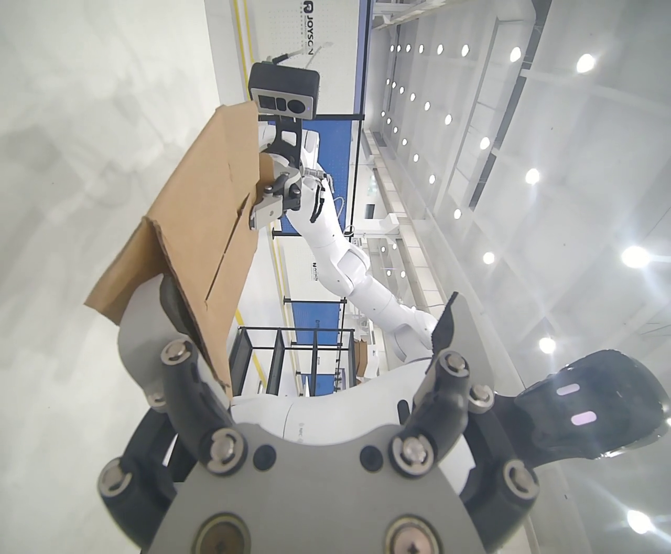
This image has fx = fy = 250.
The carton at pixel <205, 230> closer than the surface at <547, 394>?
Answer:
yes
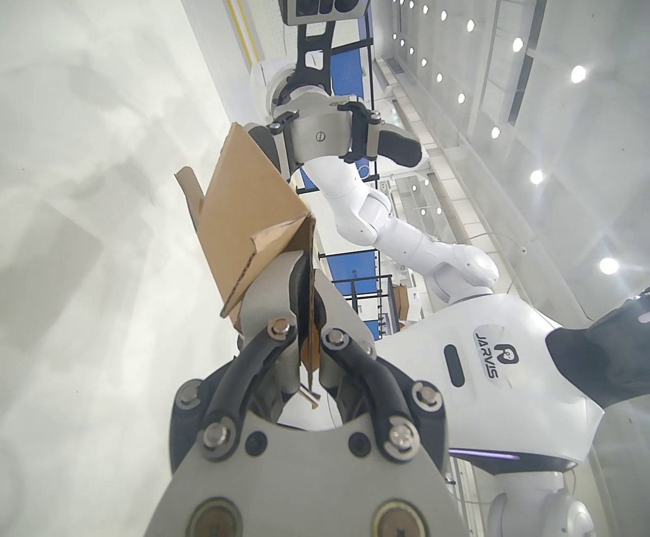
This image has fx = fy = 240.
The surface at <388, 130> closer than the surface at <566, 423>?
Answer:
yes
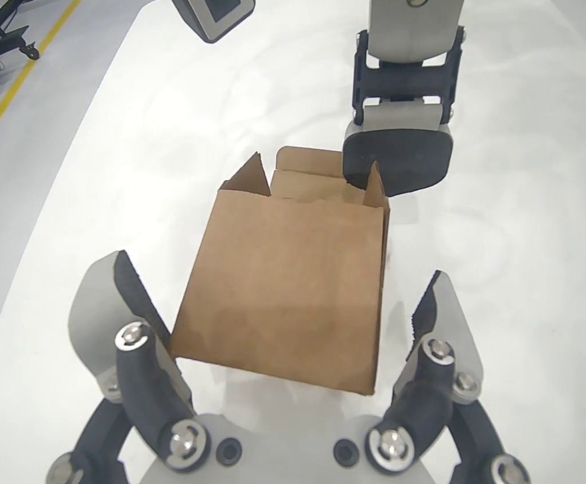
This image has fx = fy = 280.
The carton at pixel <289, 284> closer than the surface at <540, 7>?
Answer:
yes
